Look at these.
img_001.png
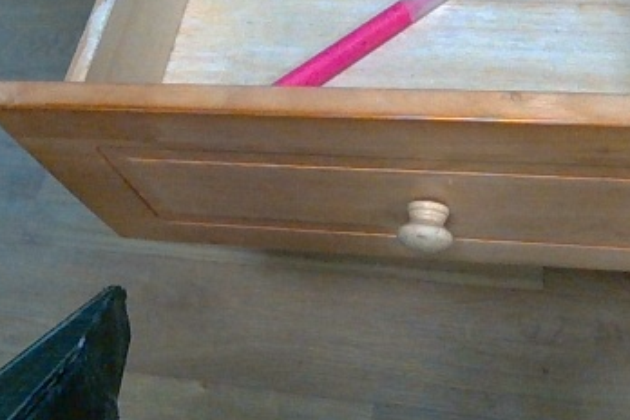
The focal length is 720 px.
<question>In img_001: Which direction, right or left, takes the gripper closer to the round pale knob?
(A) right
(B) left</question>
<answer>A</answer>
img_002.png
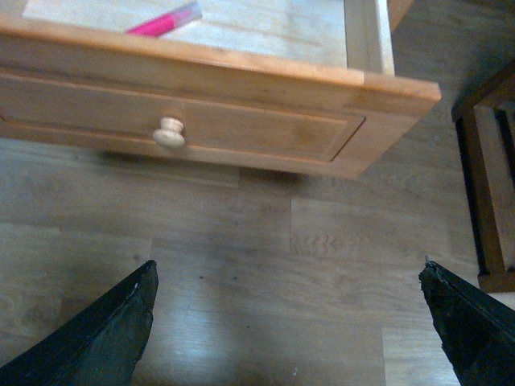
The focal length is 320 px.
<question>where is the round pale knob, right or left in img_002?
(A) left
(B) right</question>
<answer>A</answer>
